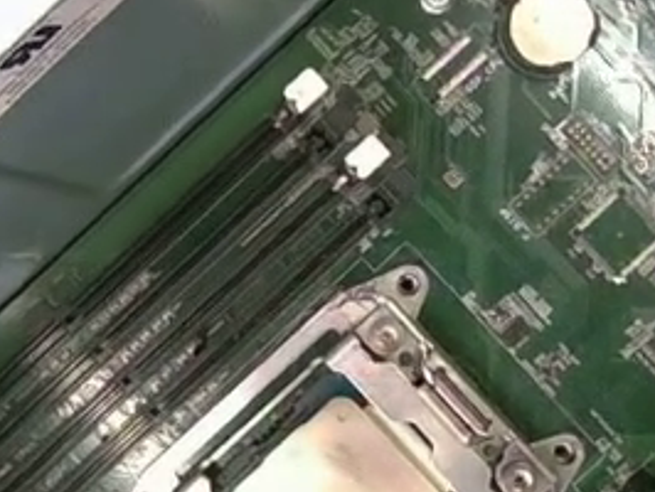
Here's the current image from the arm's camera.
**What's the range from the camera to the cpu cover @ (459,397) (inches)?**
About 9.1 inches from the camera.

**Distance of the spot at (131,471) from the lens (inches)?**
Approximately 9.3 inches.

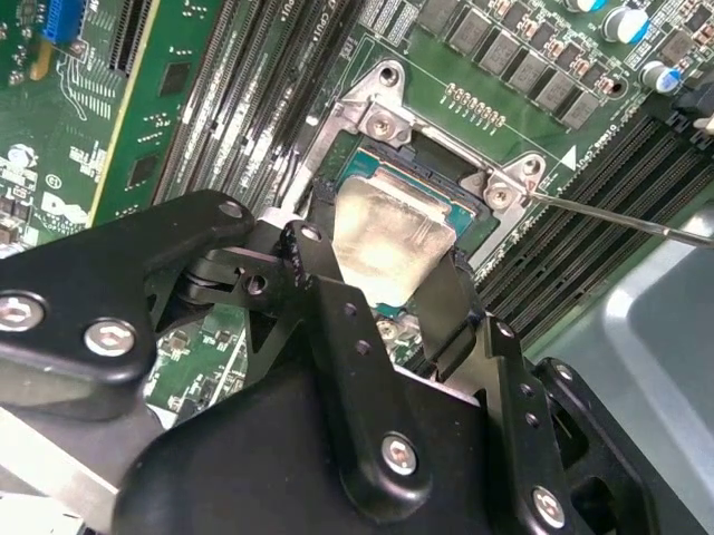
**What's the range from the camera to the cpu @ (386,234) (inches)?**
About 5.7 inches from the camera.

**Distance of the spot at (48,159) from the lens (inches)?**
Approximately 5.8 inches.

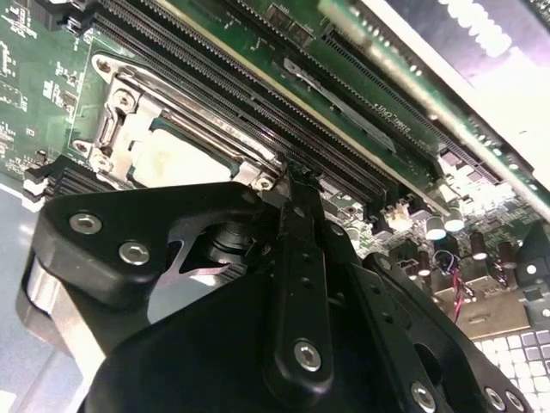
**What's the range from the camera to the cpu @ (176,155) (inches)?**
About 6.0 inches from the camera.

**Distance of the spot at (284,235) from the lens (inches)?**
Approximately 4.0 inches.

